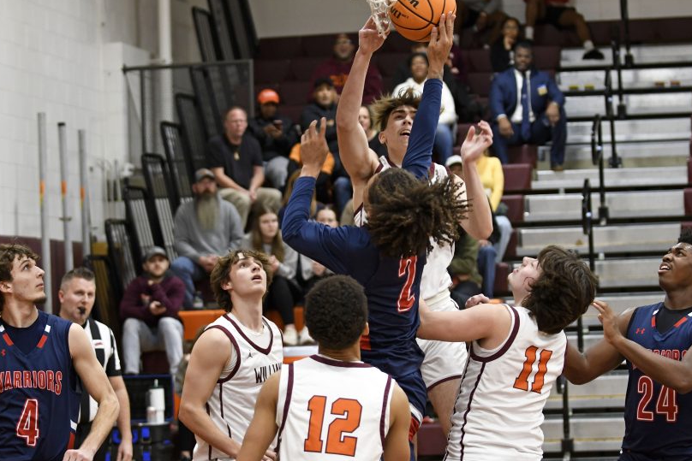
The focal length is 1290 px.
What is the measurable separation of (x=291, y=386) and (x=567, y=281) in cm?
142

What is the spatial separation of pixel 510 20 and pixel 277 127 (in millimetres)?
3250

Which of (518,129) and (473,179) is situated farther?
(518,129)

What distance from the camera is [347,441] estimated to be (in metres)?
4.37

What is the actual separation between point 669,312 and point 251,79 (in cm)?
802

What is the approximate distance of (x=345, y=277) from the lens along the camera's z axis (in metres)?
4.52

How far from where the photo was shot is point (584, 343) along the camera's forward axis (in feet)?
37.5

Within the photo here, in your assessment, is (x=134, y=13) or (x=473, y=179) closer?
(x=473, y=179)

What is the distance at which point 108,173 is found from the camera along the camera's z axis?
1366 centimetres

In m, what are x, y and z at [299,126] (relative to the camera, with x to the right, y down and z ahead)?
(-0.50, -1.11, 13.65)

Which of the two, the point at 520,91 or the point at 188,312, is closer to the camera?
the point at 188,312

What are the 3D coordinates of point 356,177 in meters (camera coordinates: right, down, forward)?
(0.05, -0.23, 5.68)

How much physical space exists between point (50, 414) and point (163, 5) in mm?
9577

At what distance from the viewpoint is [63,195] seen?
1219cm

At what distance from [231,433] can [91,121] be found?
8.28 meters

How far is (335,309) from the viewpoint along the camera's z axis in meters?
4.42

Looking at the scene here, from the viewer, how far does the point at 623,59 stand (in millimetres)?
15720

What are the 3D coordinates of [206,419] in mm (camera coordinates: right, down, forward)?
(-611, 830, 5660)

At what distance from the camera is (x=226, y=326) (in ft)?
19.4

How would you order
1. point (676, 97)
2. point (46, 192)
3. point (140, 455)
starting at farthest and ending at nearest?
point (676, 97) > point (46, 192) > point (140, 455)

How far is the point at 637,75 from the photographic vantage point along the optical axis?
15366mm

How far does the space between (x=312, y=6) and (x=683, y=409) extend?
1182cm

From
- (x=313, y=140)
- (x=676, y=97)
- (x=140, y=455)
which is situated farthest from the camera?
(x=676, y=97)
